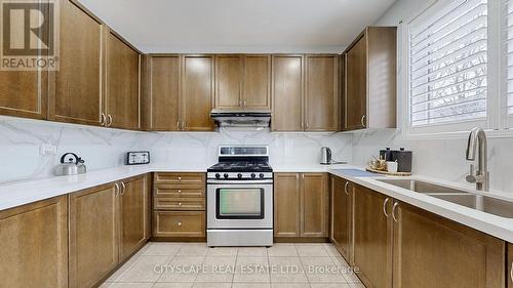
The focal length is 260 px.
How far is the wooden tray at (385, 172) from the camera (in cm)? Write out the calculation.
Edge pixels: (365, 169), (411, 174)
Actual span ≈ 39.9 cm
Span in the image = √((411 − 365)² + (174 − 169)²) = 46 px
Depth = focal length × actual span / span in the image = 260 × 39.9 / 46 = 225.5 cm
